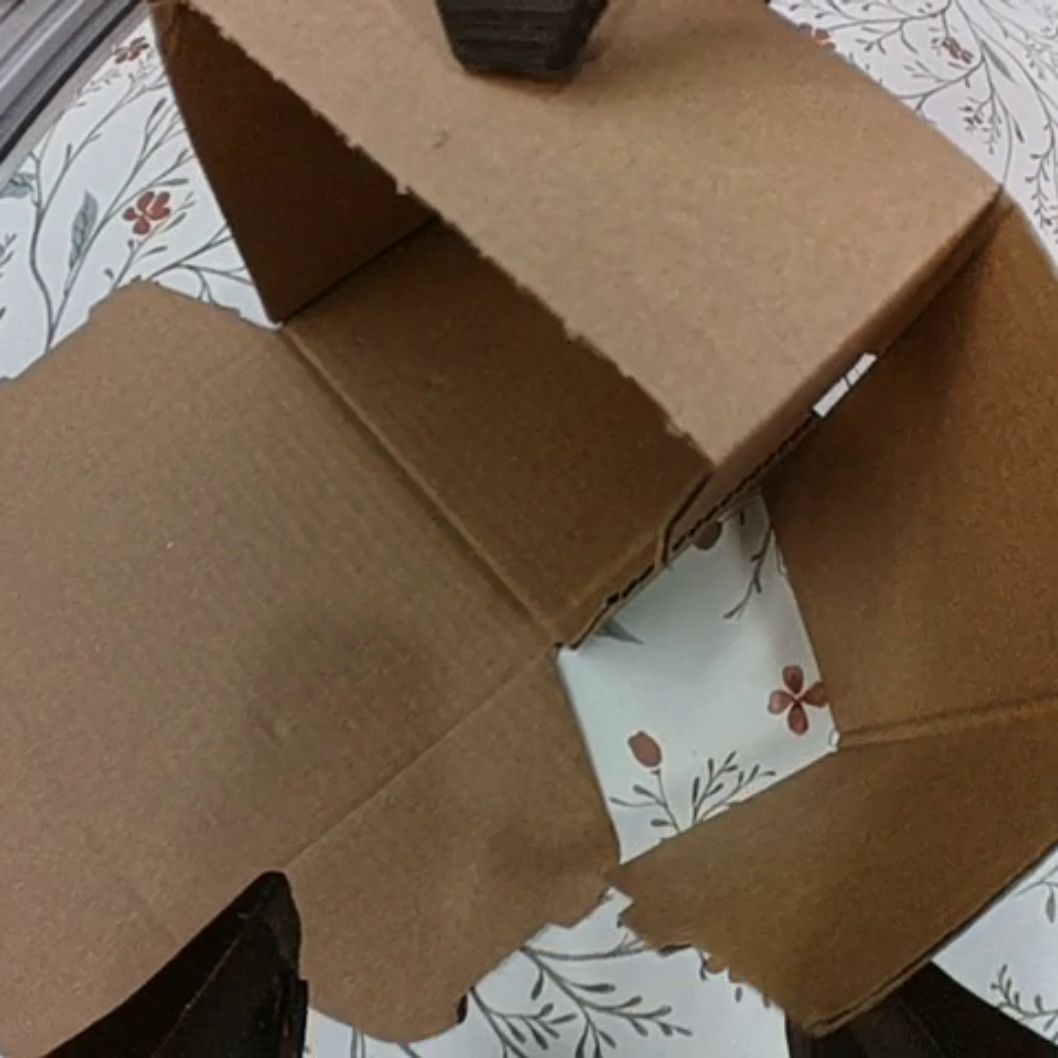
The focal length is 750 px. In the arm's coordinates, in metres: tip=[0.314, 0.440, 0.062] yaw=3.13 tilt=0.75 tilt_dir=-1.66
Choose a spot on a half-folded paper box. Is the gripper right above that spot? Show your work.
Half-folded paper box: at (552, 441)
Going straight down, the gripper lands at: (523, 867)
Error right in the picture ≈ 0.008 m
Error up in the picture ≈ 0.091 m
Picture right, in the arm's axes = (cos(yaw), sin(yaw)) = (cos(3.13), sin(3.13)) = (-1.000, 0.012)
Picture up, in the arm's axes = (-sin(yaw), cos(yaw)) = (-0.012, -1.000)
Move = error right × picture right + error up × picture up = 0.008 × (-1.000, 0.012) + 0.091 × (-0.012, -1.000) = (-0.009, -0.091) m
Target = tip + move = (0.314, 0.440) + (-0.009, -0.091) = (0.305, 0.349) m
Distance to move = √((-0.009)² + (-0.091)²) = 0.091 m
Lined up (within 0.02 m)? 0.091 ≥ 0.02, so no
